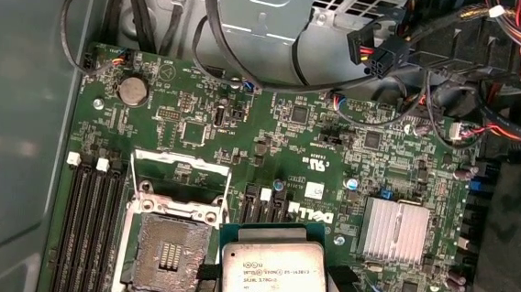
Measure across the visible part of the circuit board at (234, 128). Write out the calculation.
Actual span ≈ 29.0 cm
Edges: (111, 69), (457, 236)
Apparent span = √((457 − 111)² + (236 − 69)²) = 384 px
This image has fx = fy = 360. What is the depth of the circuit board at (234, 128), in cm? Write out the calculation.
Distance = focal length × actual span / apparent span = 360 × 29.0 / 384 = 27.2 cm
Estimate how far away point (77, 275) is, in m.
0.262
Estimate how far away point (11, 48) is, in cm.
18.1
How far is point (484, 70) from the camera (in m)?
0.205
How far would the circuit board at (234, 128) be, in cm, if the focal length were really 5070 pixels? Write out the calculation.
Distance = focal length × actual span / apparent span = 5070 × 29.0 / 384 = 382.9 cm
